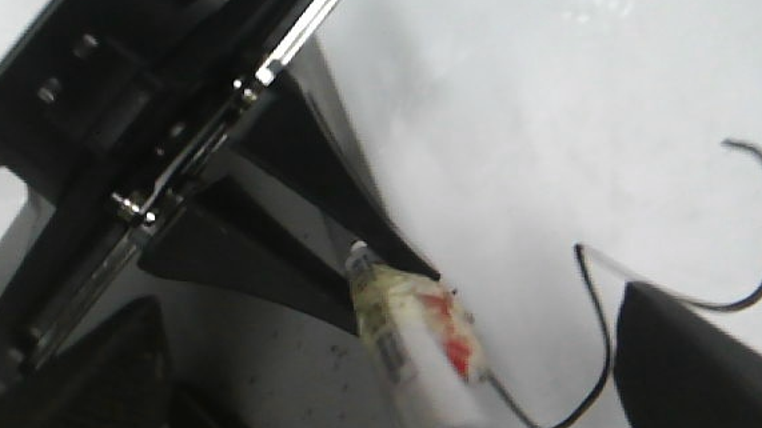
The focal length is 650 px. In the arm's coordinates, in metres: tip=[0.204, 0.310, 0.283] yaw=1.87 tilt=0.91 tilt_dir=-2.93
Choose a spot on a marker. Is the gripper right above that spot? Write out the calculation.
Marker: pixel (423, 368)
Where the gripper would land: (393, 353)
Offset right in the picture ≈ 0.005 m
Offset up in the picture ≈ -0.005 m
Picture right, in the arm's axes = (cos(yaw), sin(yaw)) = (cos(1.87), sin(1.87)) = (-0.295, 0.956)
Picture up, in the arm's axes = (-sin(yaw), cos(yaw)) = (-0.956, -0.295)
Move = offset right · picture right + offset up · picture up = 0.005 · (-0.295, 0.956) + (-0.005) · (-0.956, -0.295) = (0.003, 0.006) m
New position = tip + move = (0.204, 0.310) + (0.003, 0.006) = (0.207, 0.316) m
Distance to move = √(0.003² + 0.006²) = 0.007 m
Lined up (within 0.02 m)? 0.007 < 0.02, so yes
